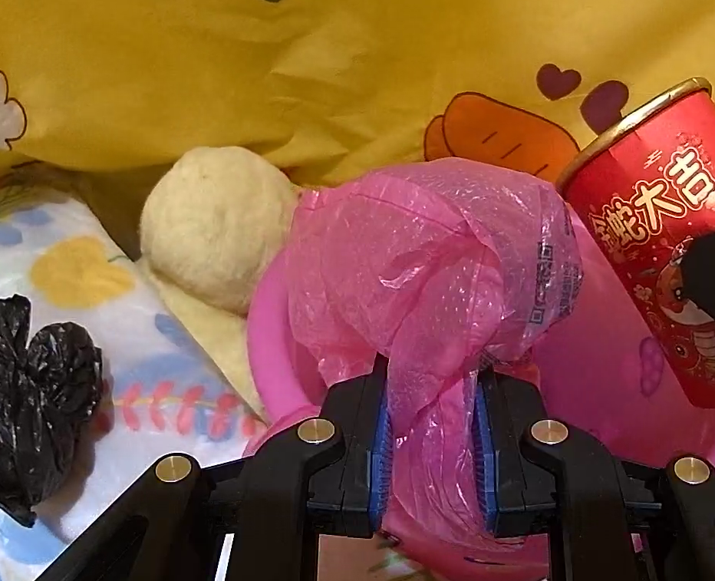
estimated depth of the flowered sheet at (x=79, y=278) (cm): 28
depth reading for the pink plastic bag at (x=439, y=270) (cm): 8
the cream plush ball at (x=213, y=224) depth value (cm): 33
